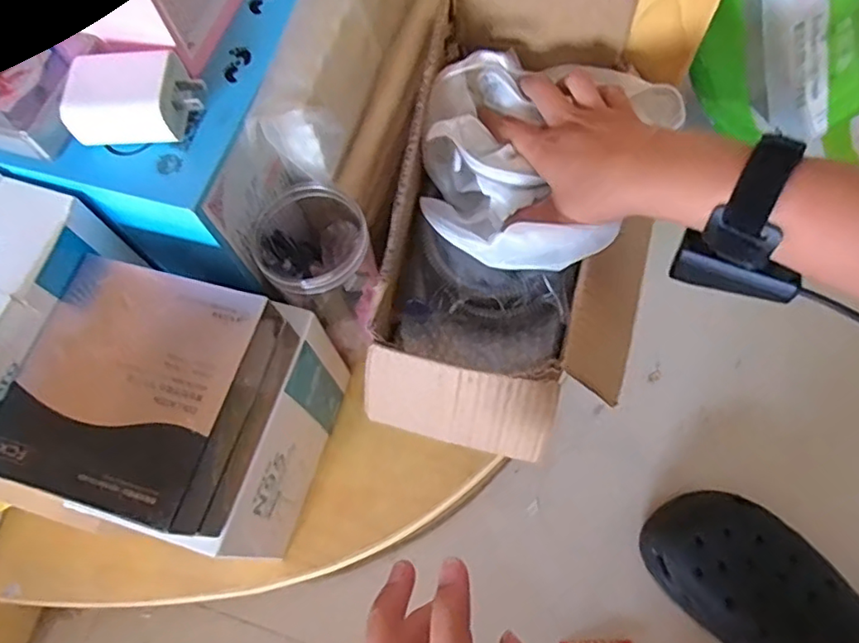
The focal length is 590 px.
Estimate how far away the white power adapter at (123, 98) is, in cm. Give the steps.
Endpoints: (60, 98), (203, 90)
Physical span ≈ 7.2 cm
Span in the image = √((203 − 60)² + (98 − 90)²) = 143 px
Depth = focal length × physical span / span in the image = 590 × 7.2 / 143 = 29.7 cm
